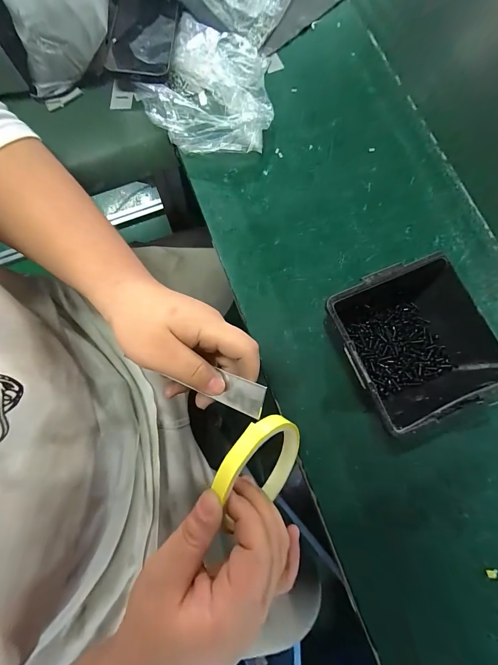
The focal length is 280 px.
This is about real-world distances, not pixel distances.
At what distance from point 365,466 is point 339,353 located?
0.106 metres

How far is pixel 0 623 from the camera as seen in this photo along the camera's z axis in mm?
184

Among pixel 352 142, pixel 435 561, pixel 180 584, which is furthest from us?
pixel 352 142

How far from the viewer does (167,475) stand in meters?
0.374

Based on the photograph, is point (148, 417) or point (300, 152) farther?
point (148, 417)

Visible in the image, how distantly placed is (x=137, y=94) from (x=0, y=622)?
480 millimetres

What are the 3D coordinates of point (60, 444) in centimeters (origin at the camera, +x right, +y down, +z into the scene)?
(-15.9, 9.0, 22.8)

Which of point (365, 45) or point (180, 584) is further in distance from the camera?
point (365, 45)

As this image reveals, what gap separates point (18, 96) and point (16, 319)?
0.933 feet

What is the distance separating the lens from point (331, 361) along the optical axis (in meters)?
0.303

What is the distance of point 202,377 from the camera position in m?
0.208

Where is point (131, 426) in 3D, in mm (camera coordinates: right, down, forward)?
(-139, 105, 324)

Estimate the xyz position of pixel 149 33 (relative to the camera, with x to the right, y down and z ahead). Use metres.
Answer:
(-0.150, -0.450, 0.371)

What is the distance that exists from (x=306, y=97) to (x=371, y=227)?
18.3 cm

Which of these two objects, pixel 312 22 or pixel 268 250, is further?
pixel 312 22

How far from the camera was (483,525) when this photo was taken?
0.993 ft

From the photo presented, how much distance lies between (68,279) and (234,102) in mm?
274

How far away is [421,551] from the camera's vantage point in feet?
0.973

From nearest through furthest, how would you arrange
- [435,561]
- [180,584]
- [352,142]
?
[180,584], [435,561], [352,142]

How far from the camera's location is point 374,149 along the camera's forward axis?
1.088 ft

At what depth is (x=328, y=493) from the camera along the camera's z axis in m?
0.286

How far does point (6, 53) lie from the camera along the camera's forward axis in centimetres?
24.7

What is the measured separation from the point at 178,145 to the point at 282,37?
0.685 ft
